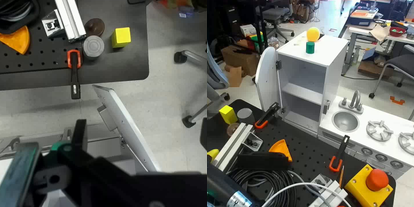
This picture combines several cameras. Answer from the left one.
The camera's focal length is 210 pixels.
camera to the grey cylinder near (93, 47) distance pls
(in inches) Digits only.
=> 17.0
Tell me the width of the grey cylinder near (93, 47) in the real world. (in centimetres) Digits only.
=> 4.3
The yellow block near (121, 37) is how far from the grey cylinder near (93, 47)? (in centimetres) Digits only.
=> 6.2
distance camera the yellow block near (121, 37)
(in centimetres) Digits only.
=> 43.9
